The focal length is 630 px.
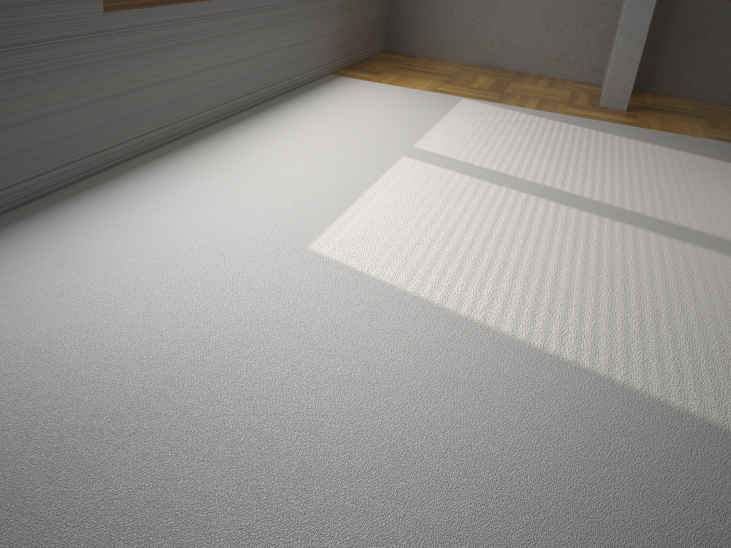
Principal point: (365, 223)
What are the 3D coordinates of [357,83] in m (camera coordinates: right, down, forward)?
(-0.06, -1.07, 4.82)

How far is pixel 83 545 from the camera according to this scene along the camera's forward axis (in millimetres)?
1165

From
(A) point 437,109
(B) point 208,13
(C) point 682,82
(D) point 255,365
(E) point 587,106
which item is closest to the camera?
(D) point 255,365

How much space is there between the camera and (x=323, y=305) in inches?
77.6

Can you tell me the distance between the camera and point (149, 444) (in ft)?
4.59

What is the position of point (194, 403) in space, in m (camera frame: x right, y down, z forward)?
(-0.41, 0.44, 1.53)

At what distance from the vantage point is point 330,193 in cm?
280

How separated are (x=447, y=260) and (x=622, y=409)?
84 centimetres

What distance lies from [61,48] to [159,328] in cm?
129

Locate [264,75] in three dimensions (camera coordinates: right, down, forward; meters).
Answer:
(-0.64, -0.93, 3.99)

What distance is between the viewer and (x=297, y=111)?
3.95 meters

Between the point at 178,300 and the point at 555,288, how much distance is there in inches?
49.9

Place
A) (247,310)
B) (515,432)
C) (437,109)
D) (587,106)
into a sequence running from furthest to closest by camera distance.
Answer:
(587,106) > (437,109) > (247,310) > (515,432)

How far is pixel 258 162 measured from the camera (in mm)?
3069

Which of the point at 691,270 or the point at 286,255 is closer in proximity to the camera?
the point at 286,255

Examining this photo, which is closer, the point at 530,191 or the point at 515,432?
the point at 515,432

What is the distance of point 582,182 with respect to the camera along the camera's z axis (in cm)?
324

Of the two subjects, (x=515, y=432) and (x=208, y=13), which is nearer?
(x=515, y=432)

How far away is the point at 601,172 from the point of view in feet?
11.2

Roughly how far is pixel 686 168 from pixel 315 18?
104 inches

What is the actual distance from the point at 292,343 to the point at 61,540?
0.75 meters

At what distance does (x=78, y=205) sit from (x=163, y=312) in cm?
85

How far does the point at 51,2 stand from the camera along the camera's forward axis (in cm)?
232
